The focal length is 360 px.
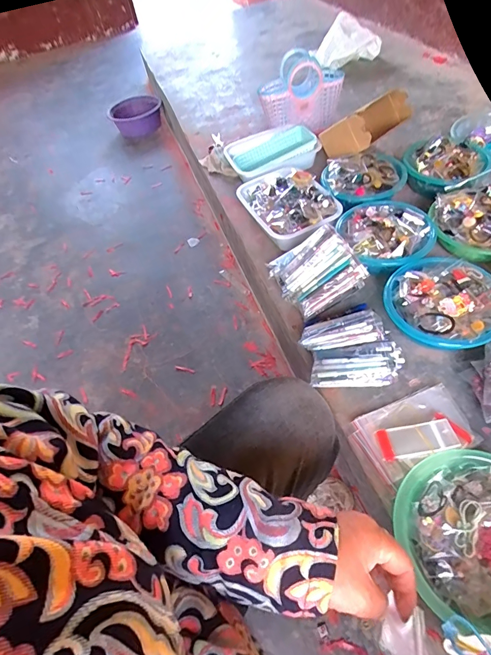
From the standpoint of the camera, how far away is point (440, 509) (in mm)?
522

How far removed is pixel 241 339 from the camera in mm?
1055

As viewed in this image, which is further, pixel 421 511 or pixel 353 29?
pixel 353 29

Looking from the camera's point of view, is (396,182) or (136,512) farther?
(396,182)

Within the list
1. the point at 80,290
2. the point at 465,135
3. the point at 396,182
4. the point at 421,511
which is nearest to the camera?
the point at 421,511

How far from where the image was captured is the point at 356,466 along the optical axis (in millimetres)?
678

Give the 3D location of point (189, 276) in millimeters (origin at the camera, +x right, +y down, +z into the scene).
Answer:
(-187, -170, 1210)

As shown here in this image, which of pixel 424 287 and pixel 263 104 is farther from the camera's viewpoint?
pixel 263 104

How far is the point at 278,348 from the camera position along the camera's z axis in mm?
998

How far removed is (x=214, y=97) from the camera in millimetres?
1429

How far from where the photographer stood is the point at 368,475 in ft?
2.08

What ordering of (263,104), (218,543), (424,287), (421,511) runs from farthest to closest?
(263,104)
(424,287)
(421,511)
(218,543)

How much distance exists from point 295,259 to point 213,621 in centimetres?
66.1

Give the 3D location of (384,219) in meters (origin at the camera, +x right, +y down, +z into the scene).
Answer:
(0.324, -0.252, 0.849)

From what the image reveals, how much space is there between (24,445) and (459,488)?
1.885ft

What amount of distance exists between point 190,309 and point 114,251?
17.33 inches

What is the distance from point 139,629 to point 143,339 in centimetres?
96.3

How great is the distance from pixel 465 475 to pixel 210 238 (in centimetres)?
103.9

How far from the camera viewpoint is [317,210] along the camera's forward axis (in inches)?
36.19

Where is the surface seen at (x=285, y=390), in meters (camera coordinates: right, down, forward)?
(0.048, 0.076, 0.433)

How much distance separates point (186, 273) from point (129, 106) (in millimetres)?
951

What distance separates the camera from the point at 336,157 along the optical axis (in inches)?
39.74

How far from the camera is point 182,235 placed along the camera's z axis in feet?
4.48
